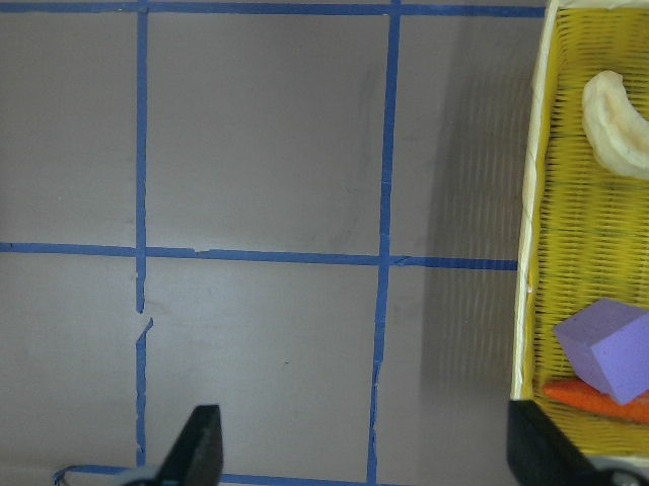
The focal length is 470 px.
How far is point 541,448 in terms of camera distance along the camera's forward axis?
122 millimetres

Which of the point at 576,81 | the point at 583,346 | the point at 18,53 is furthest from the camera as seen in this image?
the point at 18,53

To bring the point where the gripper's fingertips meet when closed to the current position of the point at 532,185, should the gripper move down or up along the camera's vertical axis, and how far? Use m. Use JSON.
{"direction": "up", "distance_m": 0.105}

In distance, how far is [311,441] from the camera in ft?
1.591

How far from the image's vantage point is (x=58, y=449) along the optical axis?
19.76 inches

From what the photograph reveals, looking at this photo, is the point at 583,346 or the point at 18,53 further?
the point at 18,53

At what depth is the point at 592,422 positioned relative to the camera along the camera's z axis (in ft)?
1.429

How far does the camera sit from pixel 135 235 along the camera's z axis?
0.473 meters

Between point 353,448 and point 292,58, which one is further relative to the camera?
point 353,448

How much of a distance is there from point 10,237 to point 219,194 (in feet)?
0.731

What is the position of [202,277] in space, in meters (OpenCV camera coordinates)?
(-0.124, 0.033, 0.474)

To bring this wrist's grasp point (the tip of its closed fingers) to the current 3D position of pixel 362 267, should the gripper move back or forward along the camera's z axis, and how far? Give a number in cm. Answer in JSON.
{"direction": "forward", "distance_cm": 30.3}

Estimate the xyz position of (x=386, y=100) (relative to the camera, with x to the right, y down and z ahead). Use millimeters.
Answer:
(58, -137, 446)

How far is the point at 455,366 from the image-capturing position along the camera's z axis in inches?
18.46

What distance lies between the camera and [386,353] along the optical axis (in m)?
0.471

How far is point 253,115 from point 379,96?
123 millimetres

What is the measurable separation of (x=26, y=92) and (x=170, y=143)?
15.3 centimetres

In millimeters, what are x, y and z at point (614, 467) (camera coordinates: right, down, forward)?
(240, 186, 390)

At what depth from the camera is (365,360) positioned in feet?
1.552

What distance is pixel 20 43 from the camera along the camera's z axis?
0.459 m

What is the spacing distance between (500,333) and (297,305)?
0.202m

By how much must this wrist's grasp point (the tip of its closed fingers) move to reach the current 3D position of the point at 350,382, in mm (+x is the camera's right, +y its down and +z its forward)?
(13, 82, 316)

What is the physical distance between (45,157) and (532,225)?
0.463 meters

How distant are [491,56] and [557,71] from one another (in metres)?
0.059

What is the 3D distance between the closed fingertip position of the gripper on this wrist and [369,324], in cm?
31.1

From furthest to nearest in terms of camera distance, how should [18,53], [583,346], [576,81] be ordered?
[18,53] → [576,81] → [583,346]
